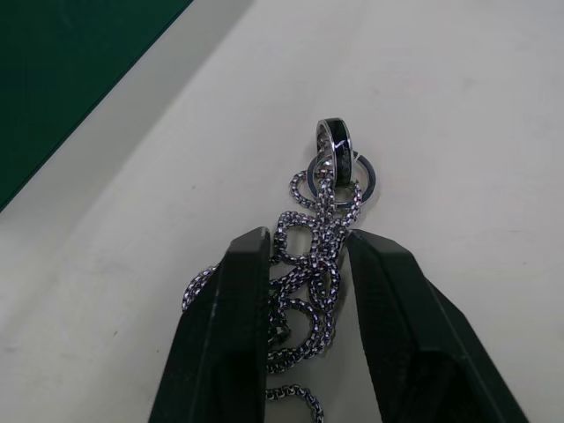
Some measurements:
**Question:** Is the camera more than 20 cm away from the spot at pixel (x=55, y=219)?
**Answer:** No

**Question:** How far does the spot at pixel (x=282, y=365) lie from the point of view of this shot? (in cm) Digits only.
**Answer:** 8.7

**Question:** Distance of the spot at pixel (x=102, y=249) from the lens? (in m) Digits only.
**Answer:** 0.099

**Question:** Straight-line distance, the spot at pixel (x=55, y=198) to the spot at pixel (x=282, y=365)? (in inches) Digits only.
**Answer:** 3.3

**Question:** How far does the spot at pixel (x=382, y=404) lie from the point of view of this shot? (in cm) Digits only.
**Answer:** 6.9

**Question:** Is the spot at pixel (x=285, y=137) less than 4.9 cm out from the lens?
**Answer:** No

